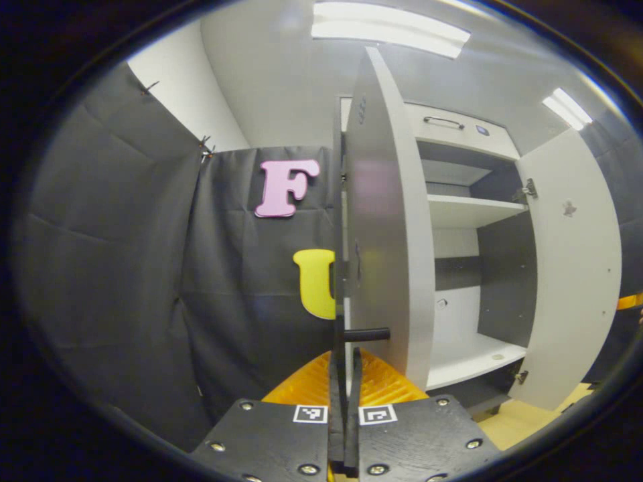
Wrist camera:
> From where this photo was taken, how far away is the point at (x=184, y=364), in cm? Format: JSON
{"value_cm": 59.7}
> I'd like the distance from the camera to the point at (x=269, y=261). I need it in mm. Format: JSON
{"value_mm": 744}
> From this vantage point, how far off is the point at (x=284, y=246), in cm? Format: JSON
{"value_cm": 76.1}
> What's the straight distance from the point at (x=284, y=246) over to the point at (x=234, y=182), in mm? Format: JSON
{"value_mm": 370}
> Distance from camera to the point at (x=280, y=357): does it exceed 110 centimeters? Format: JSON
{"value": false}
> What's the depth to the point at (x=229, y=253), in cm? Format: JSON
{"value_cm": 73.2}
